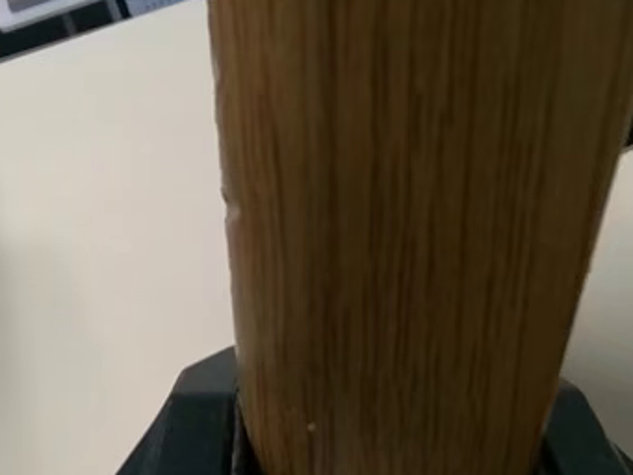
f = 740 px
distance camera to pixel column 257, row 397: 6.3 centimeters
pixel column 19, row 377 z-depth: 22.3 centimeters
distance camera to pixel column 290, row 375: 6.1 centimeters
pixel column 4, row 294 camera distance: 27.3 centimeters
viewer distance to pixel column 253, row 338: 6.1 centimeters
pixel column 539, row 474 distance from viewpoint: 6.6 centimeters
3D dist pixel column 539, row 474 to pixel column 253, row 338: 3.0 centimeters
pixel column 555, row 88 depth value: 5.3 centimeters
